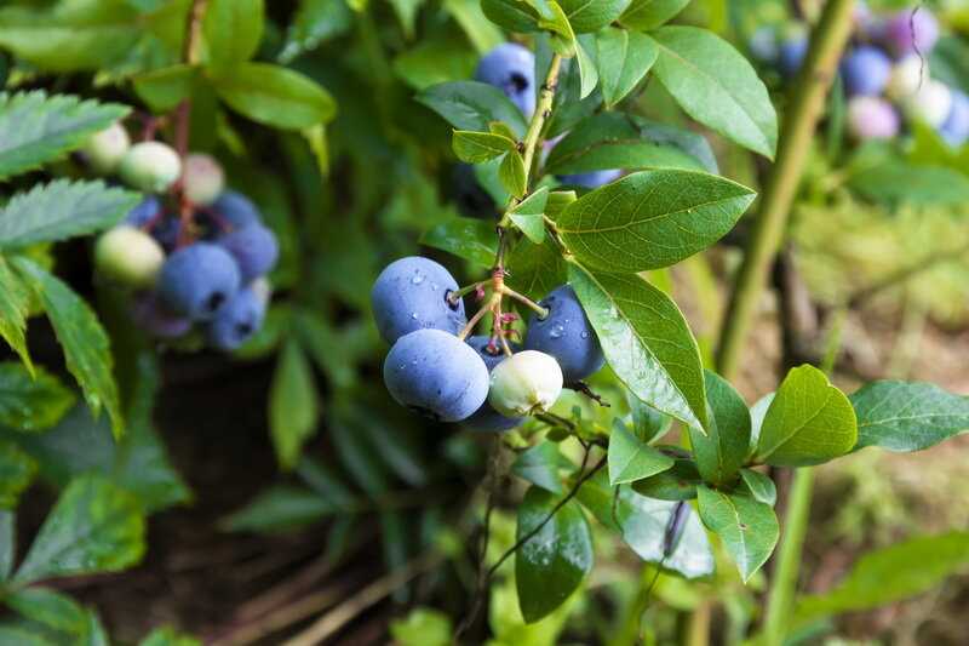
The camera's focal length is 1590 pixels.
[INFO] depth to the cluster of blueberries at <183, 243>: 34.9 centimetres.
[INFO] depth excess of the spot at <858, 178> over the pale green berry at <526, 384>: 19.3 centimetres.
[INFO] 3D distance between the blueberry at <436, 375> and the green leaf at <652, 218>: 4.2 centimetres.
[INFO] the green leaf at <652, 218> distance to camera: 24.3 centimetres.
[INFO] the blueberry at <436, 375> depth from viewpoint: 23.1 centimetres.
